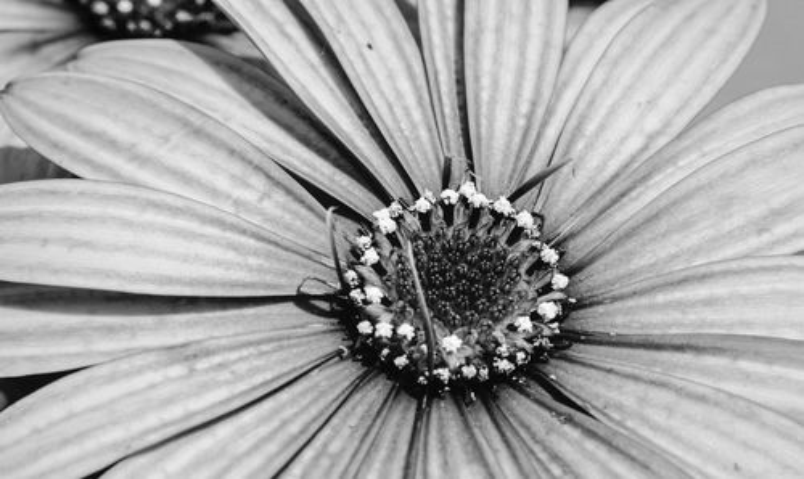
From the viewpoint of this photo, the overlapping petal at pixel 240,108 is 4.0 inches away.
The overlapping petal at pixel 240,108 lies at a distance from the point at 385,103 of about 0.4 inches.
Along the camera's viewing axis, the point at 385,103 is 4.1 inches out.
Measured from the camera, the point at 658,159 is 4.1 inches away.
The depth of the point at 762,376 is 3.7 inches.
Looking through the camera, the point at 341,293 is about 4.0 inches away.
